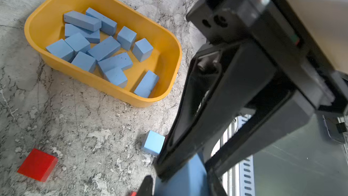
Input: Are my fingertips within 100mm of the yellow bin located at column 173, row 47?
Options: No | Yes
Output: No
